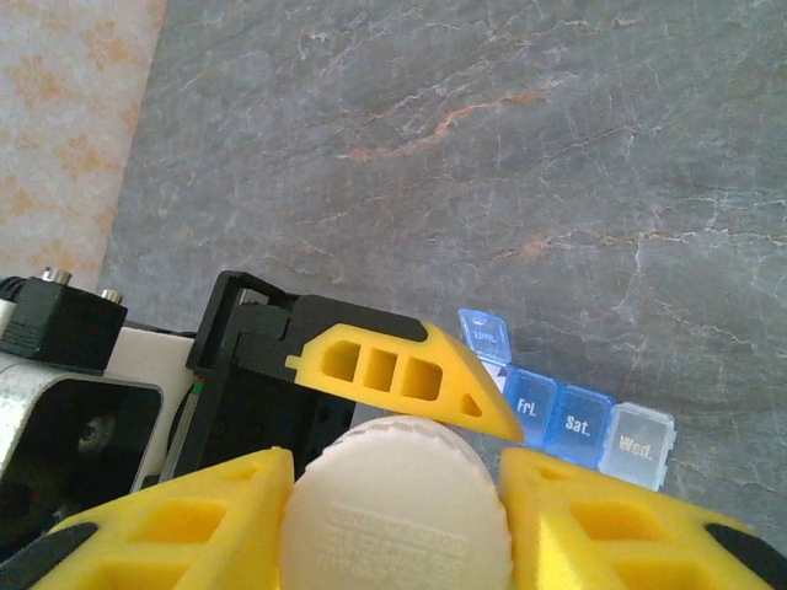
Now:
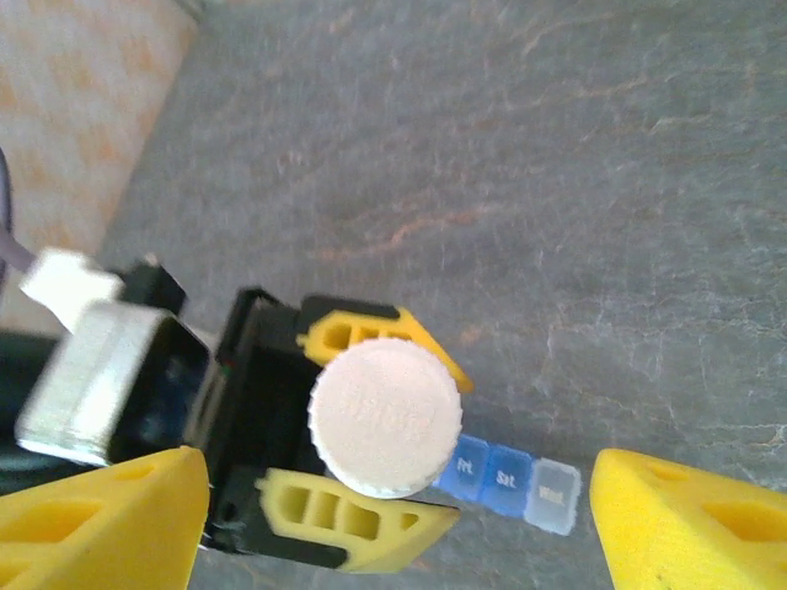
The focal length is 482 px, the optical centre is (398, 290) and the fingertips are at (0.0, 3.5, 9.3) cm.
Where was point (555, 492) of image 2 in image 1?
[640, 444]
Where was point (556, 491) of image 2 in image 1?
[641, 443]
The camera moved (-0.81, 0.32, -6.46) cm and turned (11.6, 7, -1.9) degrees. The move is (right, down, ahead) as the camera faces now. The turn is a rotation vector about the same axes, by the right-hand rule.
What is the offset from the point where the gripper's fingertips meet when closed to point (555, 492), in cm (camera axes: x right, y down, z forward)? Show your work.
Match in image 1: (640, 444)
Lens distortion: small
With the camera's turn undone = (640, 444) rotated by (-11.6, -7, 1.9) degrees = (581, 556)
Parallax in y = 556 - 492 = 64 px
Pixels from centre = 556 - 290 = 266 px
Depth = (focal length · move down - pixels from centre · move ahead) / parallax = (482 · 0.32 - 266 · (-6.46)) / 64 = (154.24 - (-1718.36)) / 64 = 1872.6 / 64 = 29.3 cm
Right of the camera = (x - centre x) · depth / focal length = (555 - 398) · 29.3 / 482 = 9.5 cm
Down from the camera = (y - centre y) · depth / focal length = (492 - 290) · 29.3 / 482 = 12.3 cm
From the fingertips = (right, down, depth) - fingertips = (9.5, 12.3, 29.3) - (0.0, 3.5, 9.3) = (9.5, 8.8, 20.0) cm
Between the fingers? no
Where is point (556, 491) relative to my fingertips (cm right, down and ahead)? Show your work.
Match in image 1: (641, 443)
Lens distortion: small
With the camera's turn undone = (641, 443) rotated by (-11.6, -7, 1.9) degrees = (582, 555)
Parallax in y = 555 - 491 = 64 px
Pixels from centre = 555 - 290 = 265 px
Depth = (focal length · move down - pixels from centre · move ahead) / parallax = (482 · 0.32 - 265 · (-6.46)) / 64 = (154.24 - (-1711.9)) / 64 = 1866.14 / 64 = 29.2 cm
Right of the camera = (x - centre x) · depth / focal length = (556 - 398) · 29.2 / 482 = 9.6 cm
Down from the camera = (y - centre y) · depth / focal length = (491 - 290) · 29.2 / 482 = 12.2 cm
From the fingertips = (right, down, depth) - fingertips = (9.6, 12.2, 29.2) - (0.0, 3.5, 9.3) = (9.6, 8.7, 19.9) cm
Between the fingers? no
